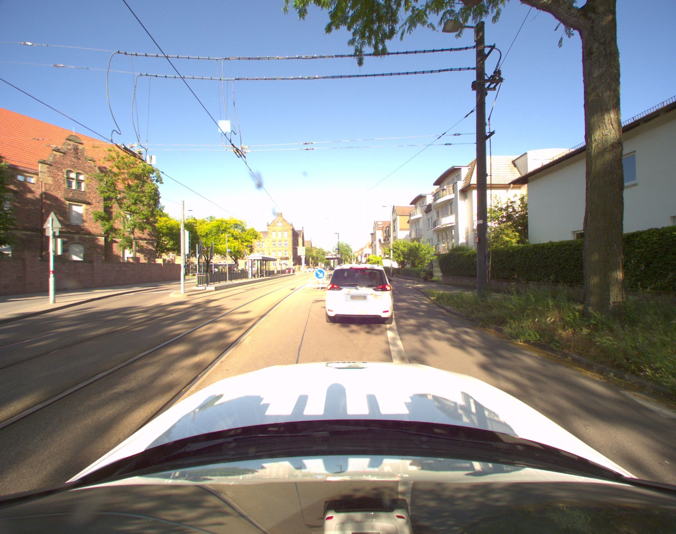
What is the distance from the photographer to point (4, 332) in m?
6.52

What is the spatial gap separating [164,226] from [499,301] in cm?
6335

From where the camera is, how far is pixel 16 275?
14.7 metres

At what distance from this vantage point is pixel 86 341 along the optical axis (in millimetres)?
5729

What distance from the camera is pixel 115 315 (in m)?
8.80

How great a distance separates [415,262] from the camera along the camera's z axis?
94.7ft

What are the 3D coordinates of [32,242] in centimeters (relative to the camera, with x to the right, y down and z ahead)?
(-3433, -251, 2802)

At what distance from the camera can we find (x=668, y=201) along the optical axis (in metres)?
9.87

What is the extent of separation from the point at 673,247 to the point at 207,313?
42.9 feet

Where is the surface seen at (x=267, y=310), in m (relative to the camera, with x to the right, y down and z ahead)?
(-2.76, 1.63, 9.28)

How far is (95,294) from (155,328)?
43.0 feet

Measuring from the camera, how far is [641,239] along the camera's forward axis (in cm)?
658

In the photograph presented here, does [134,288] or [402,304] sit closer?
[402,304]

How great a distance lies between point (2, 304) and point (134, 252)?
79.5ft

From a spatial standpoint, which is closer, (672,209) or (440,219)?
(672,209)

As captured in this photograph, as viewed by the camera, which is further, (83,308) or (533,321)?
(83,308)

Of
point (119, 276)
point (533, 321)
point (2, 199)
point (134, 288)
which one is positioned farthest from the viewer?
point (119, 276)

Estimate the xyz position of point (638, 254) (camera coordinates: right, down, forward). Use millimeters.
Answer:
(7801, -288, 6675)

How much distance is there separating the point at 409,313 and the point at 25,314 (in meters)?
13.2

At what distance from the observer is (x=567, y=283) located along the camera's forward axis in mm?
5735

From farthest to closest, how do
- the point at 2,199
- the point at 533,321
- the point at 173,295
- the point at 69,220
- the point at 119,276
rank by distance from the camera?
the point at 69,220 → the point at 119,276 → the point at 2,199 → the point at 173,295 → the point at 533,321

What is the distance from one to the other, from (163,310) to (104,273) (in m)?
17.5

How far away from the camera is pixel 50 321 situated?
7924 millimetres
